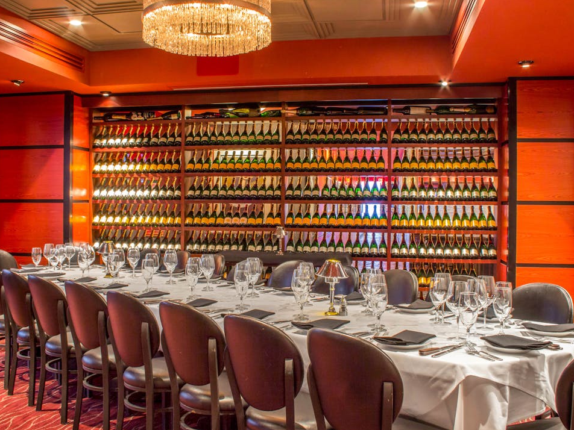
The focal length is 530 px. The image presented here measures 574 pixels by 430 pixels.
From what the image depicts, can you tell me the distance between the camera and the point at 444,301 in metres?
2.47

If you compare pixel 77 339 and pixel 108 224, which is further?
pixel 108 224

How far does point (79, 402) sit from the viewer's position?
3.12 m

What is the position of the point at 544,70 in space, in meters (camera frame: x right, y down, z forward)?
(2.43, -1.37, 5.07)

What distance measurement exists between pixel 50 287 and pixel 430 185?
166 inches

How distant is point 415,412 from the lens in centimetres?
213

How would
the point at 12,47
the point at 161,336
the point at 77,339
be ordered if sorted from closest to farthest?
the point at 161,336 < the point at 77,339 < the point at 12,47

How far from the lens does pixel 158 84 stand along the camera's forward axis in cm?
583

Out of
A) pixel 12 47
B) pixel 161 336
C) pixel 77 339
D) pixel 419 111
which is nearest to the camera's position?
pixel 161 336

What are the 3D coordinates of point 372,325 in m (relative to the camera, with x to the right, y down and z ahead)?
(0.41, 0.53, 2.56)

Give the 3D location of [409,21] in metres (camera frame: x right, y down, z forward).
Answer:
(1.13, -1.78, 4.91)

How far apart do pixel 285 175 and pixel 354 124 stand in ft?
3.27

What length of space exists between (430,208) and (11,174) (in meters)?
5.00

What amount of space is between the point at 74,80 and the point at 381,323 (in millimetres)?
4589

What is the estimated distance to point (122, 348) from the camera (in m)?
2.66

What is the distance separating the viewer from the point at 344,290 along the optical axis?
4043 millimetres

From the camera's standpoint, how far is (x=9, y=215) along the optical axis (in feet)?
21.1

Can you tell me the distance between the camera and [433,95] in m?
5.75

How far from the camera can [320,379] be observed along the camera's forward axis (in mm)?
1890

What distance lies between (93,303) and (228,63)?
3466mm

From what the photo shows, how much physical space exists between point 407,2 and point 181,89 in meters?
2.75

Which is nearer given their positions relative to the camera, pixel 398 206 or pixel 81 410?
pixel 81 410

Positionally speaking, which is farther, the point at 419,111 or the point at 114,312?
the point at 419,111
